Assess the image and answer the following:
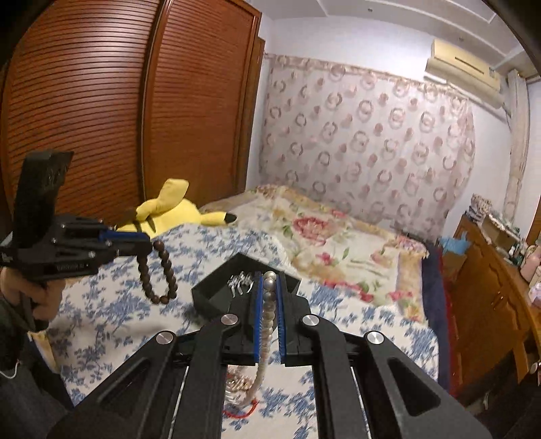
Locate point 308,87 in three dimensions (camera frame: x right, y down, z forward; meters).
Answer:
(0.407, -1.460, 1.782)

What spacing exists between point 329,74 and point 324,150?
32.79 inches

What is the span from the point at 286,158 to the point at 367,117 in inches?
39.33

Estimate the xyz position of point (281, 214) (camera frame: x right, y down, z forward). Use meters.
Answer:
(0.076, -0.085, 1.314)

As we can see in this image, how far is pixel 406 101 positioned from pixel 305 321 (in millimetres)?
2187

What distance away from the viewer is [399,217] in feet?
5.962

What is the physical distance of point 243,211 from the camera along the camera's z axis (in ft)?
3.911

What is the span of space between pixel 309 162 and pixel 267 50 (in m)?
1.497

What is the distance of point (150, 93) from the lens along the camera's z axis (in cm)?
66.6

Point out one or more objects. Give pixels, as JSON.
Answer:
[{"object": "red cord", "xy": [242, 410]}, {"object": "brown slatted wardrobe doors", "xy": [101, 111]}, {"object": "long white pearl necklace", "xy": [267, 324]}]

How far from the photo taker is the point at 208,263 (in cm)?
42.7

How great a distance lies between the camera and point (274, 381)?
0.229 meters

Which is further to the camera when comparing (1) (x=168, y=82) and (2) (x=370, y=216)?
(2) (x=370, y=216)

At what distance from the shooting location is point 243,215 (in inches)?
45.58

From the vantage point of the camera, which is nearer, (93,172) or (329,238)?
(93,172)

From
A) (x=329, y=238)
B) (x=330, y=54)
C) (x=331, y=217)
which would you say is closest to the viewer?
(x=329, y=238)

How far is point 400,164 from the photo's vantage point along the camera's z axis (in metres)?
1.643

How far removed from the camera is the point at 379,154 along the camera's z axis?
5.649ft
